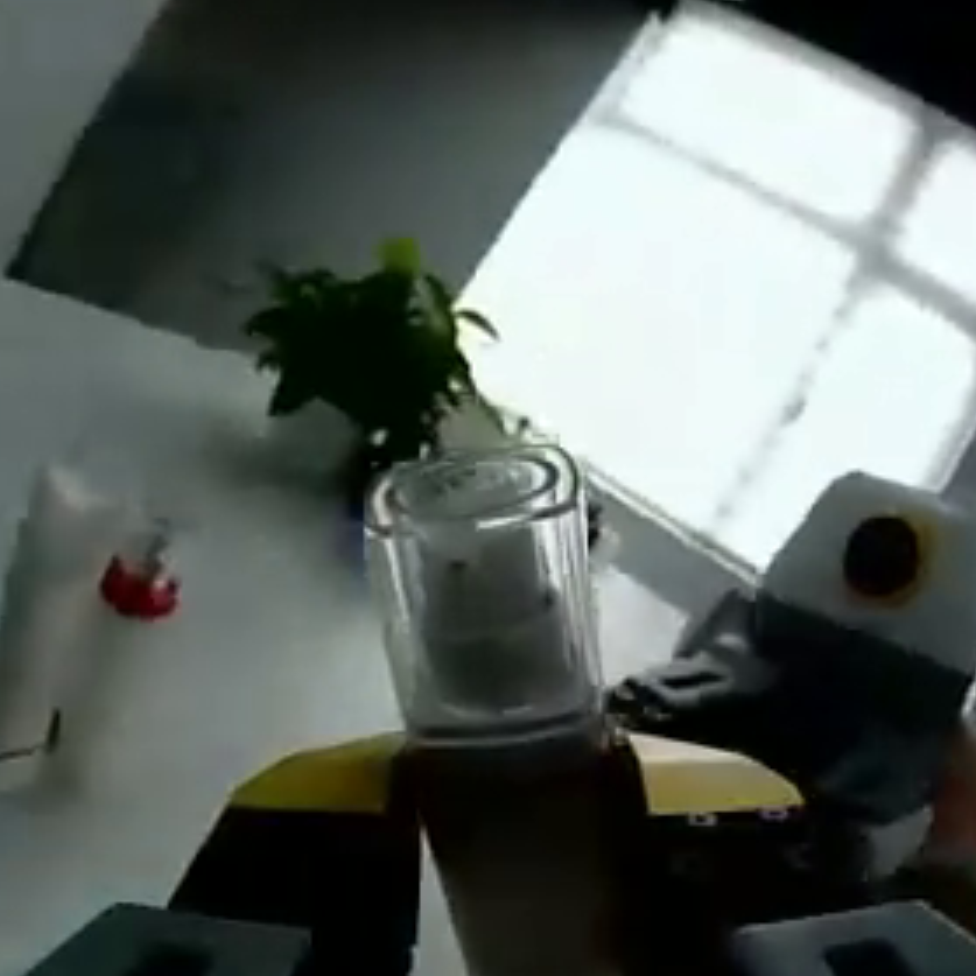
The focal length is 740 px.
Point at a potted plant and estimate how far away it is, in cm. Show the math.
Location: (372, 344)
Edges: (284, 267), (439, 429)
Size in pixels = √((439 − 284)² + (429 − 267)²) = 224 px
True size ≈ 33.9 cm
Distance from the camera = focal length × true size ÷ size in pixels = 740 × 33.9 ÷ 224 = 112.0 cm
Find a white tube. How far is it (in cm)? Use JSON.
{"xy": [40, 610], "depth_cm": 25.6}
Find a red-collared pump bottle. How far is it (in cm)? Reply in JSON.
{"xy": [138, 582], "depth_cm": 30.9}
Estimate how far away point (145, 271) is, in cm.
293.5
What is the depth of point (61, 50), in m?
2.13
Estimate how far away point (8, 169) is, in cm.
225.8
